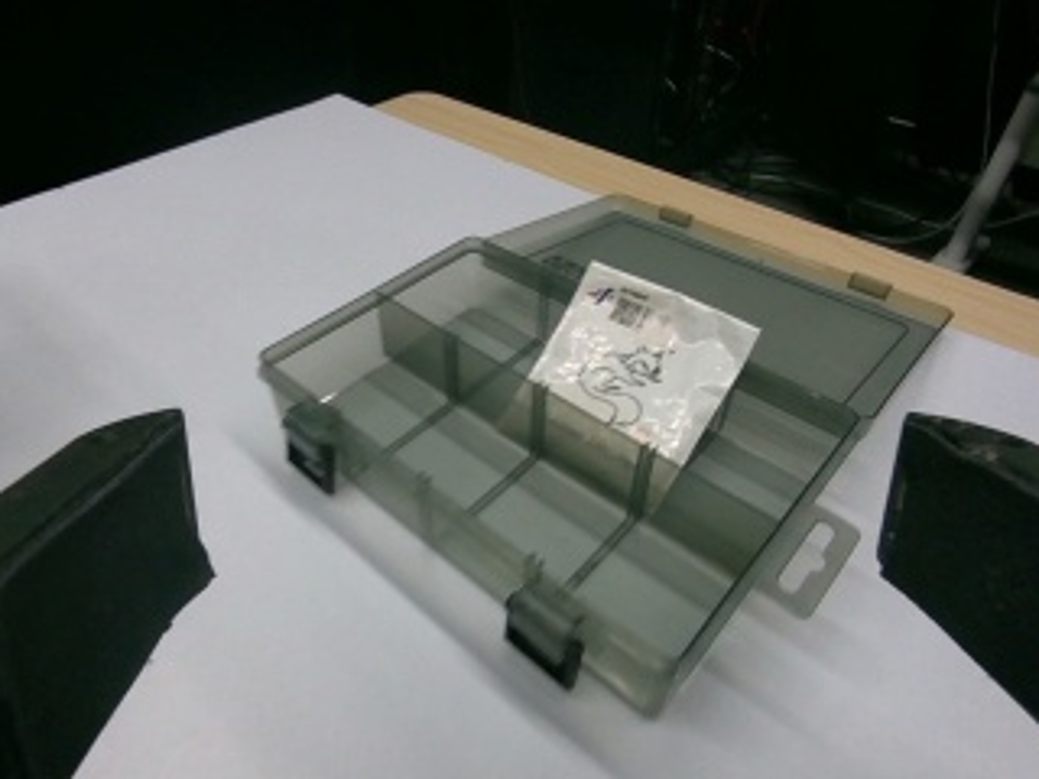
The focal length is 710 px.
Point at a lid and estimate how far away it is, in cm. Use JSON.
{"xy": [849, 332], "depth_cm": 34.4}
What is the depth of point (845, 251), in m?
0.450
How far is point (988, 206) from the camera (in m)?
1.399
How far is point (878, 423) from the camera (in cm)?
30.8
